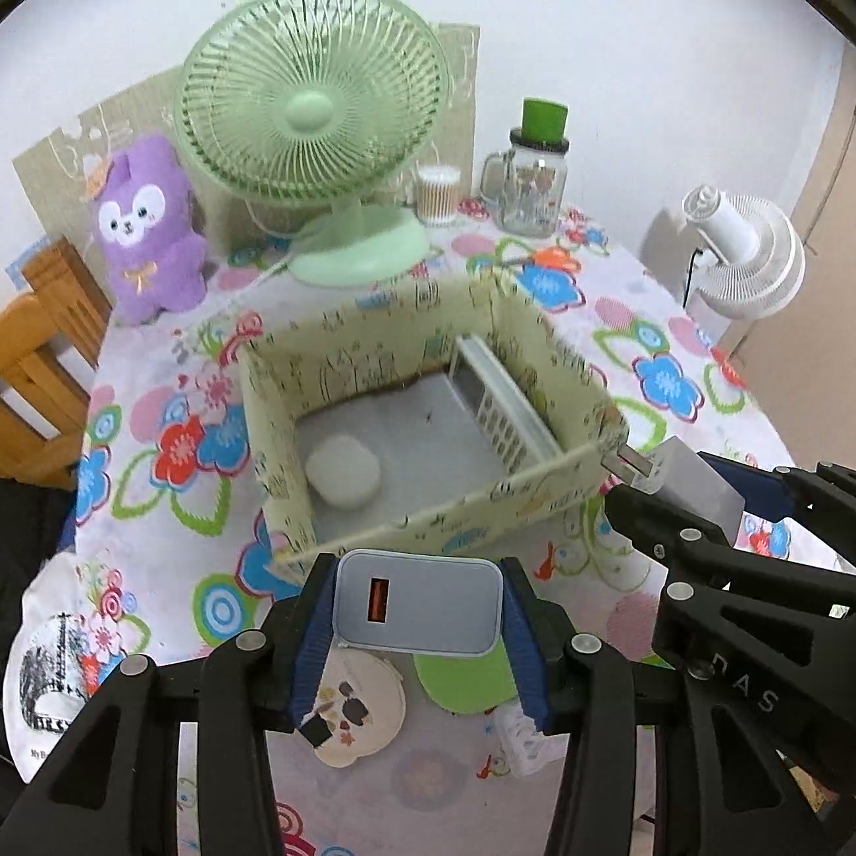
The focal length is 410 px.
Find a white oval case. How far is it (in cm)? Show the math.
Location: (343, 471)
Opposite edges: (317, 445), (372, 500)
Span in pixels = √((372 − 317)² + (500 − 445)²) = 78 px
Physical span ≈ 5.7 cm
Depth = focal length × physical span / span in pixels = 410 × 5.7 / 78 = 30.0 cm
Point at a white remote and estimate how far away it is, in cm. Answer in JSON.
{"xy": [503, 412], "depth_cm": 27.2}
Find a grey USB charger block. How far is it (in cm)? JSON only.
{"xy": [419, 610], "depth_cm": 10.5}
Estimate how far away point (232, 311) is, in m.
0.409
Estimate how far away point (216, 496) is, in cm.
30.0
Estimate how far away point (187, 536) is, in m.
0.284
